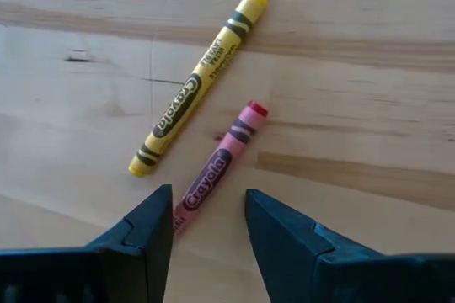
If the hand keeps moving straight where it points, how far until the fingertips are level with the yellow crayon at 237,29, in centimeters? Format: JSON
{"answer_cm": 0.6}
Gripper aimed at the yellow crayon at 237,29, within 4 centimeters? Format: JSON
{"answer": false}
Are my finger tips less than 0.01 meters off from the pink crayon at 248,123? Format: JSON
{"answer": false}
